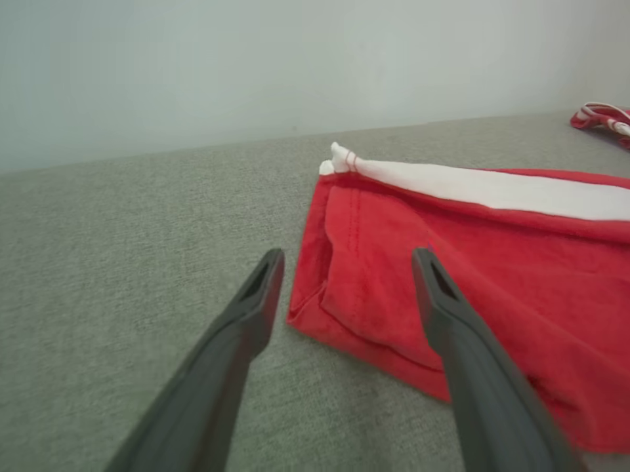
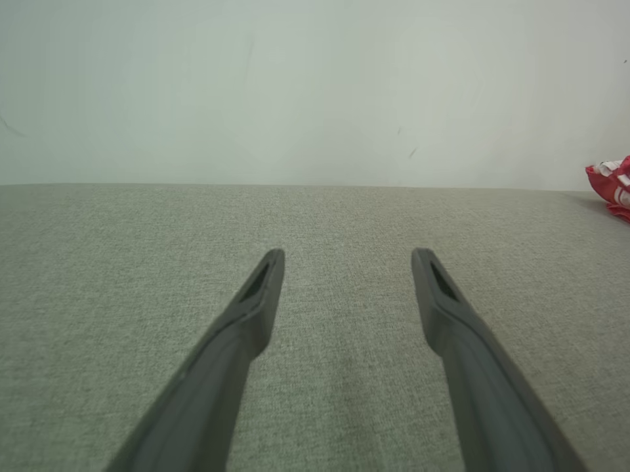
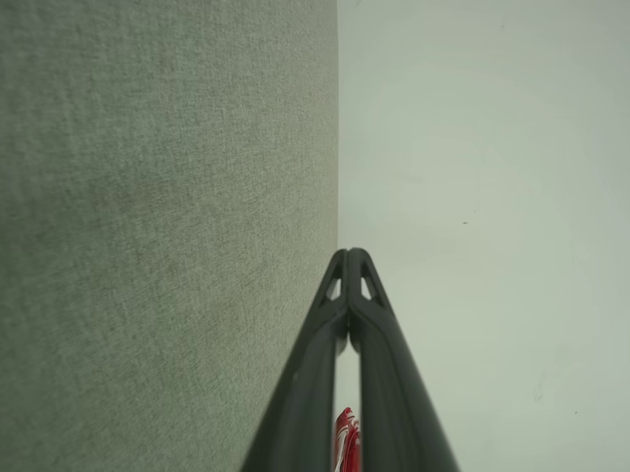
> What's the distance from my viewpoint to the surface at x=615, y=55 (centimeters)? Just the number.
29.7
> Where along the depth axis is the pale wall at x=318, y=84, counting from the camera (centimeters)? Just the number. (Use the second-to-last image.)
42.6
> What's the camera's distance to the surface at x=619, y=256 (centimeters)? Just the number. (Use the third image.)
32.8
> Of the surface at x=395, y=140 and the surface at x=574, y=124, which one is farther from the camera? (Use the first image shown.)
surface at x=574, y=124
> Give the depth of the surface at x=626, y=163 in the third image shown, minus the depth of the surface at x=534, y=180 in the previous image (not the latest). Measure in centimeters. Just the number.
-27.5
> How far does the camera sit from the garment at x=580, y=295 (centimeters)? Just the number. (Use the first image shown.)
13.3
